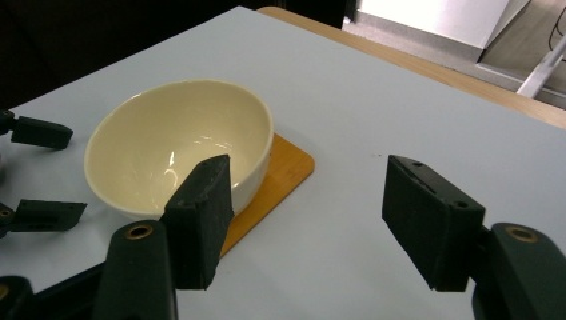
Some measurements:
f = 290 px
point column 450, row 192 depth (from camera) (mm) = 74
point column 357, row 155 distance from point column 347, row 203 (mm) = 54
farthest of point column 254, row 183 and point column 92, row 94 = point column 92, row 94
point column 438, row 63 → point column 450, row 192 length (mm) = 1728
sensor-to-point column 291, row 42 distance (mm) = 403
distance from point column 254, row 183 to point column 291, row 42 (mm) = 283
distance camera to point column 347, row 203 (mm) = 229
